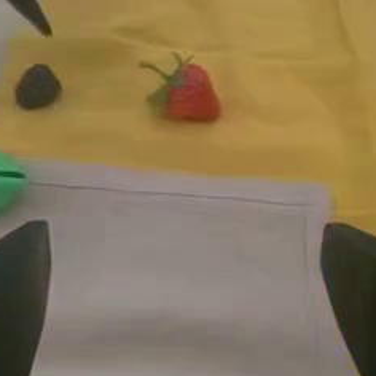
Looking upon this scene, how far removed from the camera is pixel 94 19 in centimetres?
34.4

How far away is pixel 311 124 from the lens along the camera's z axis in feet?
1.024

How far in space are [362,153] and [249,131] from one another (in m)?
0.064

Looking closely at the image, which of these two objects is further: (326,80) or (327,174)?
(326,80)

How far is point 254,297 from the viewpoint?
247mm

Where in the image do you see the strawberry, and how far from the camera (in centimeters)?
[187, 91], 28.7 centimeters

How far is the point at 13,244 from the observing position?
93 mm

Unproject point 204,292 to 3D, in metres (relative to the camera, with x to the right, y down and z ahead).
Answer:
(0.007, 0.048, 0.245)

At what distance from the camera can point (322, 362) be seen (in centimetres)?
23.5

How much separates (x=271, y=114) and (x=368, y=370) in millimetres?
232

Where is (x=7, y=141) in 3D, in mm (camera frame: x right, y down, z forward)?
(-101, -26, 280)

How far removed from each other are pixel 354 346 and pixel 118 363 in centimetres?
14.4

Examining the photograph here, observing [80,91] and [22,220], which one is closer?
[22,220]

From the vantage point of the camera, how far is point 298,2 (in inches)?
14.83

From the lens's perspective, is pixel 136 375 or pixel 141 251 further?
pixel 141 251

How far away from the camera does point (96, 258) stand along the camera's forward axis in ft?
0.810

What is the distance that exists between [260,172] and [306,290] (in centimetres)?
6.9

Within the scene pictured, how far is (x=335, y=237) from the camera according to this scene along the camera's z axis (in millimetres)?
105
